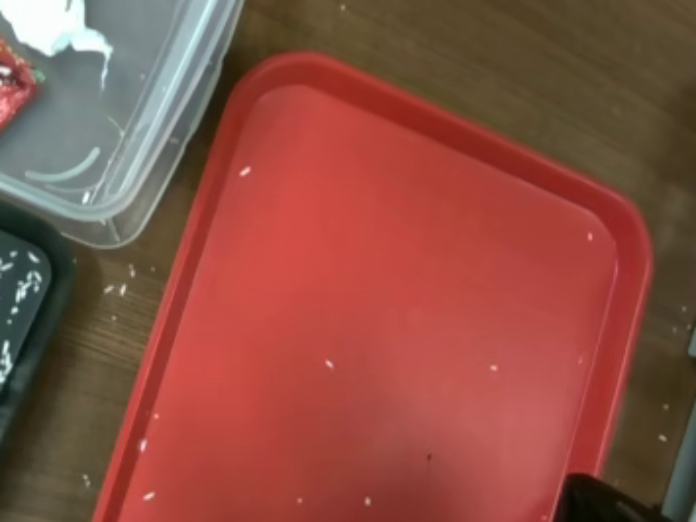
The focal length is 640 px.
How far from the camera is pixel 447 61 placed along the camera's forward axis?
1.322 ft

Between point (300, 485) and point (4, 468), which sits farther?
point (300, 485)

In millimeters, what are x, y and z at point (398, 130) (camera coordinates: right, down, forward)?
(28, -76, 383)

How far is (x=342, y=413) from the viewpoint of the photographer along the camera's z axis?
1.193 feet

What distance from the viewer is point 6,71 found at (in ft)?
0.913

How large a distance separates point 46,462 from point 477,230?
279mm

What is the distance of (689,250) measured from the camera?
19.05 inches

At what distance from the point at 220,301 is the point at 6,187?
121 mm

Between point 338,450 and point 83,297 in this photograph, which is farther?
point 338,450

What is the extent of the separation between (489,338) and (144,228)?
0.220 metres

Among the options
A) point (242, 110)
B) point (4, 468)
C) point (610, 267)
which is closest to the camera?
point (4, 468)

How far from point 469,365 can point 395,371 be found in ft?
0.168

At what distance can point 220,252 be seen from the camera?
33.6 centimetres

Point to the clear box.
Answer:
[153, 104]

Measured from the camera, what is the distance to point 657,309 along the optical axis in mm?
470

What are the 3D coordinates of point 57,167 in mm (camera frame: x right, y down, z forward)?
(-144, -47, 300)

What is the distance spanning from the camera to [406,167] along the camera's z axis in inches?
15.15

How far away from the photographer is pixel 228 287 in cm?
33.7
